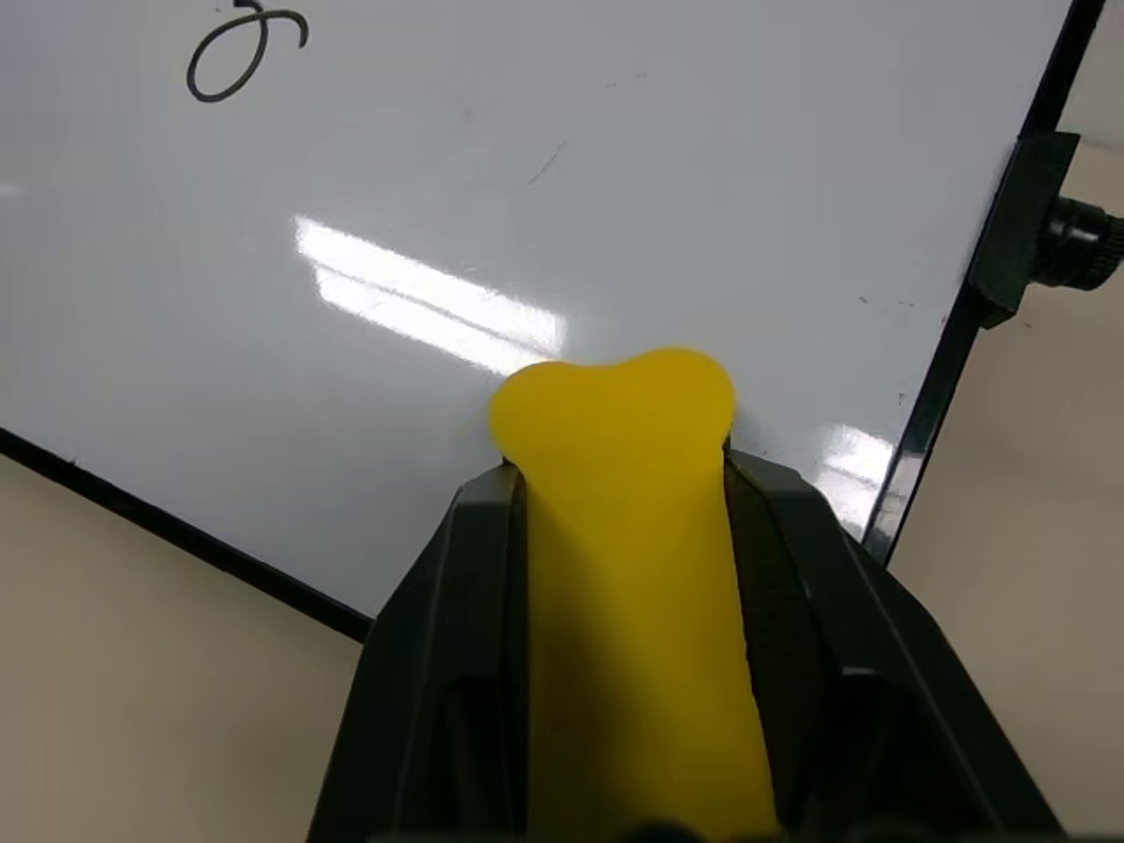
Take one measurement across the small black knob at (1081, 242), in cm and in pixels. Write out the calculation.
Real size ≈ 1.2 cm
Opposite edges: (1069, 287), (1092, 206)
Apparent size = √((1092 - 1069)² + (287 - 206)²) = 84 px
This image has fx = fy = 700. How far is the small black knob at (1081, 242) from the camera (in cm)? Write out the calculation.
Distance = focal length · real size / apparent size = 700 · 1.2 / 84 = 10.0 cm
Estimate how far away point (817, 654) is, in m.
0.065
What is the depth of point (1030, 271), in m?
0.104
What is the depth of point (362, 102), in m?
0.127
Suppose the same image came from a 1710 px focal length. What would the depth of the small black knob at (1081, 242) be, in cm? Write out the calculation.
Distance = focal length · real size / apparent size = 1710 · 1.2 / 84 = 24.4 cm
